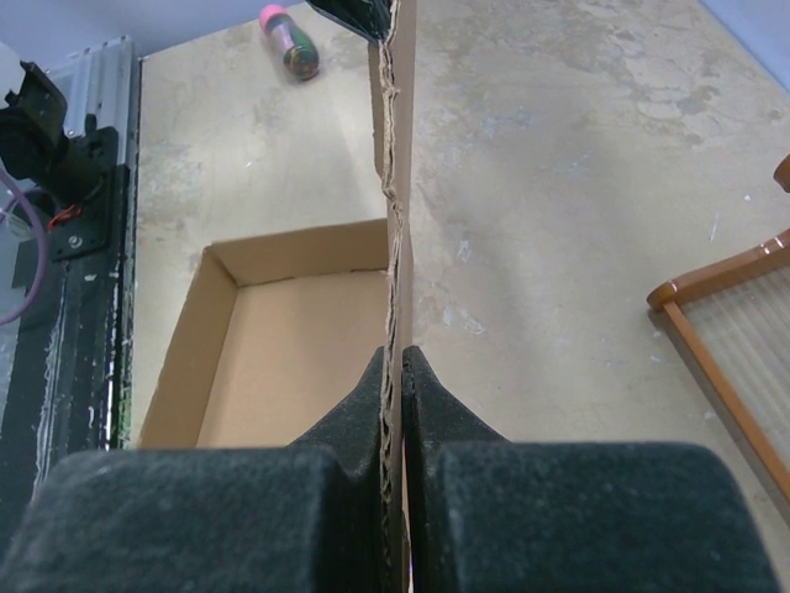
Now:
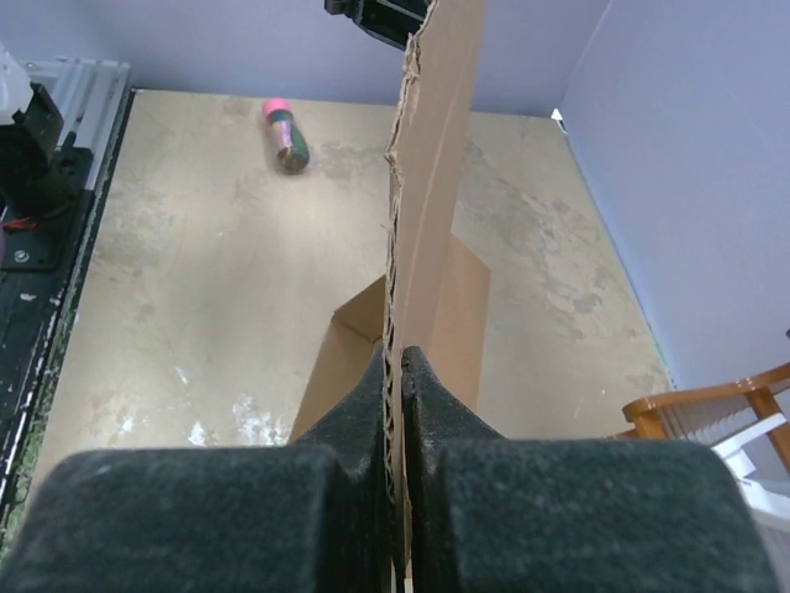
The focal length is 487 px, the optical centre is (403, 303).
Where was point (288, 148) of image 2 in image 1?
[291, 49]
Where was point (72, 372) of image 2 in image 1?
[143, 335]
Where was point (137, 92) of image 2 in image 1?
[143, 59]
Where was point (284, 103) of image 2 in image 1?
[279, 8]
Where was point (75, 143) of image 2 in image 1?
[98, 126]
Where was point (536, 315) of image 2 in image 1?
[629, 135]
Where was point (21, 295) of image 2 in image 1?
[85, 278]
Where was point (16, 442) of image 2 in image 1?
[110, 410]
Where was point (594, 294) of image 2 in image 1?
[705, 86]
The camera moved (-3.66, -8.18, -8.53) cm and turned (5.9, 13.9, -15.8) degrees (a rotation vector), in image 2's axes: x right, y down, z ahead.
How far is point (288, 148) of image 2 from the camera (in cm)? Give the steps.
In image 1: (291, 49)
Lens distortion: small
Corrected for the turn = (291, 49) rotated by (-5.9, -13.9, 15.8) degrees = (239, 57)
Shift in y = 57 − 148 = -91 px
Pixels from centre = 57 − 303 = -246 px
Depth = (focal length × move down − pixels from centre × move ahead) / shift = (487 × (-8.18) − (-246) × (-8.53)) / (-91) = (-3983.66 − 2098.38) / (-91) = -6082.04 / (-91) = 66.8 cm
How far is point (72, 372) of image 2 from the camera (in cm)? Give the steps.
In image 1: (143, 335)
Lens distortion: small
Corrected for the turn = (143, 335) rotated by (-5.9, -13.9, 15.8) degrees = (-42, 291)
Shift in x = -42 − 72 = -114 px
Pixels from centre = -42 − 403 = -445 px
Depth = (focal length × move right − pixels from centre × move ahead) / shift = (487 × (-3.66) − (-445) × (-8.53)) / (-114) = (-1782.42 − 3795.85) / (-114) = -5578.27 / (-114) = 48.9 cm
